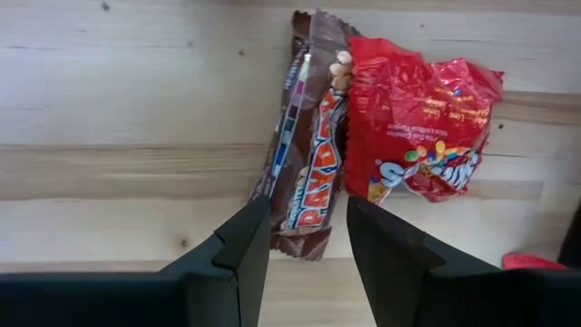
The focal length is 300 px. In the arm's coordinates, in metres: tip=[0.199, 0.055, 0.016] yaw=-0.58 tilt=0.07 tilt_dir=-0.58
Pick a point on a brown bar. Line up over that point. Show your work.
Brown bar: pixel (309, 155)
Going straight down, the gripper lands at: (314, 203)
Offset right in the picture: about -0.003 m
Offset up in the picture: about 0.021 m
Picture right, in the arm's axes = (cos(yaw), sin(yaw)) = (cos(-0.58), sin(-0.58)) = (0.836, -0.548)
Picture up, in the arm's axes = (-sin(yaw), cos(yaw)) = (0.548, 0.836)
Move = offset right * picture right + offset up * picture up = -0.003 * (0.836, -0.548) + 0.021 * (0.548, 0.836) = (0.009, 0.019) m
Goal = tip + move = (0.199, 0.055) + (0.009, 0.019) = (0.208, 0.074) m
Length of the move = sqrt(0.009^2 + 0.019^2) = 0.021 m
Lined up before the move (within 0.02 m)? 0.021 >= 0.02, so no
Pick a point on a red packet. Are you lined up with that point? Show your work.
Red packet: pixel (418, 118)
Going straight down, the gripper lands at: (314, 203)
Offset right in the picture: about 0.036 m
Offset up in the picture: about 0.033 m
Picture right, in the arm's axes = (cos(yaw), sin(yaw)) = (cos(-0.58), sin(-0.58)) = (0.836, -0.548)
Picture up, in the arm's axes = (-sin(yaw), cos(yaw)) = (0.548, 0.836)
Move = offset right * picture right + offset up * picture up = 0.036 * (0.836, -0.548) + 0.033 * (0.548, 0.836) = (0.048, 0.008) m
Goal = tip + move = (0.199, 0.055) + (0.048, 0.008) = (0.247, 0.063) m
Length of the move = sqrt(0.048^2 + 0.008^2) = 0.049 m
Lined up (within 0.02 m)? 0.049 >= 0.02, so no
